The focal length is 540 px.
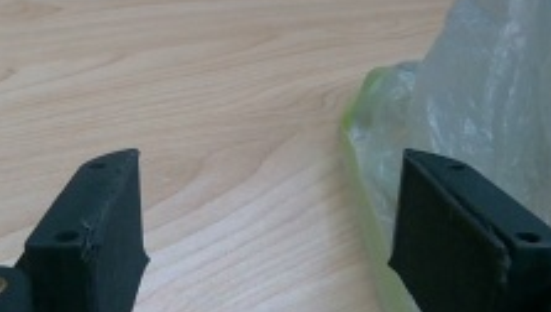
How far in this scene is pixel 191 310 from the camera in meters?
0.198

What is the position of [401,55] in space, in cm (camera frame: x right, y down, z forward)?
(9.0, -7.2, 40.3)

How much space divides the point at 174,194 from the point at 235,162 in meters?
0.041

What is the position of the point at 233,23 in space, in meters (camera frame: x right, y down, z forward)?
(-0.030, -0.092, 0.380)

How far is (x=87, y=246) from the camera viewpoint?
7.2cm

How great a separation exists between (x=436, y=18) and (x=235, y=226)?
1.042 ft

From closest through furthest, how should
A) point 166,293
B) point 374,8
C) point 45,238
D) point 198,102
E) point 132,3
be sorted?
point 45,238, point 166,293, point 198,102, point 132,3, point 374,8

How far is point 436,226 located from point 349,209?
16.9 centimetres

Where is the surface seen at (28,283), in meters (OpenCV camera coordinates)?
(-0.033, 0.017, 0.069)

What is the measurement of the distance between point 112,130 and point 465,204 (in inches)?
8.25

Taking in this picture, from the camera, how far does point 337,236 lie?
0.248m

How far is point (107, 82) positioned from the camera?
293 millimetres

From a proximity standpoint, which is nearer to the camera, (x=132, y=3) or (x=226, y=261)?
(x=226, y=261)

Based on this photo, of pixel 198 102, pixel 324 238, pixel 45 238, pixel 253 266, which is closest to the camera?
pixel 45 238

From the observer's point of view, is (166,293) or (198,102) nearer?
(166,293)

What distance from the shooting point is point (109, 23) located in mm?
341

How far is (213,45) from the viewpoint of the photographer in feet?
1.150

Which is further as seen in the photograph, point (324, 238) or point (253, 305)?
point (324, 238)

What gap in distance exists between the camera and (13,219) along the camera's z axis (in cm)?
20.8

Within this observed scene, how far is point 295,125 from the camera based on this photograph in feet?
1.002

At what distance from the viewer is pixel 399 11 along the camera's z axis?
1.528 ft

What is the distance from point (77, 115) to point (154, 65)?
67mm
